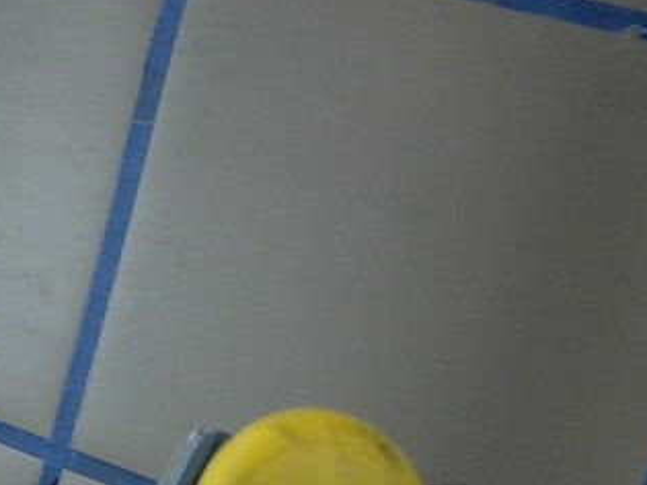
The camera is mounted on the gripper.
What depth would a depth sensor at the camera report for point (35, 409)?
0.427 m
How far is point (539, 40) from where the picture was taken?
0.367 m
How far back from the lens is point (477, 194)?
0.379 m
